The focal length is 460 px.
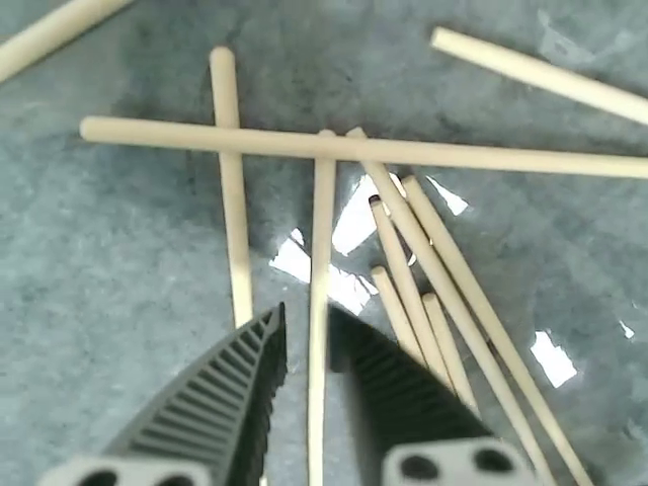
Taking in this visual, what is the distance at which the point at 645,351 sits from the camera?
173 millimetres

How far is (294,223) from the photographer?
134 mm

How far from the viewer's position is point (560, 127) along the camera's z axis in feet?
0.418

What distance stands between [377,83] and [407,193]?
0.032 m

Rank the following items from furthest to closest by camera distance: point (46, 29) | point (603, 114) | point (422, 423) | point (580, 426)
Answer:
point (580, 426) → point (603, 114) → point (46, 29) → point (422, 423)

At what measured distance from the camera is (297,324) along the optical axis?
15.1cm

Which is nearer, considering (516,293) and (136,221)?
(136,221)

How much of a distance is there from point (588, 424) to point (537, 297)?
7.8cm

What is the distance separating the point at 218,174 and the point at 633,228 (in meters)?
0.130

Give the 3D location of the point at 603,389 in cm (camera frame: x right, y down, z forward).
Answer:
(11.1, 5.7, 18.1)

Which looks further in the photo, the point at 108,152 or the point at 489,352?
the point at 489,352

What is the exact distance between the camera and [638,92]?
125mm

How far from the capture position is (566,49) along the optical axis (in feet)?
0.385

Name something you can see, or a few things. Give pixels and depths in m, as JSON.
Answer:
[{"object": "single chopstick", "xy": [322, 224], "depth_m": 0.134}, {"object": "crossing chopstick", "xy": [305, 145], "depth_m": 0.120}]

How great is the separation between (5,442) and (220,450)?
0.136 m

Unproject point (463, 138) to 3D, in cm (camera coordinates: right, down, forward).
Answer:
(3.9, -2.9, 12.6)

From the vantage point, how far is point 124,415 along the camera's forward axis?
16.4 cm

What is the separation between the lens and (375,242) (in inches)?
5.48
